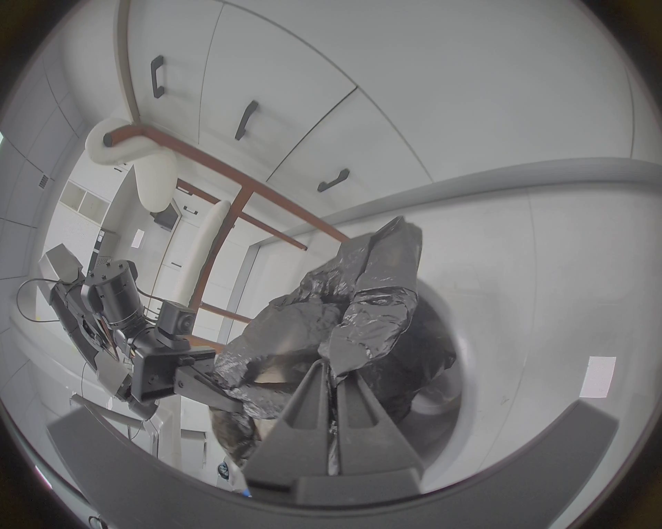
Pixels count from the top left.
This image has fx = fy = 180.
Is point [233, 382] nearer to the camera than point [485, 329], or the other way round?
point [233, 382]
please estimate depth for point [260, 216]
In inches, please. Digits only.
29.0
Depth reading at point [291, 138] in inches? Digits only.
11.5
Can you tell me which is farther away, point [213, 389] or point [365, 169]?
point [365, 169]
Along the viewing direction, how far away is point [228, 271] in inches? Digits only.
57.1
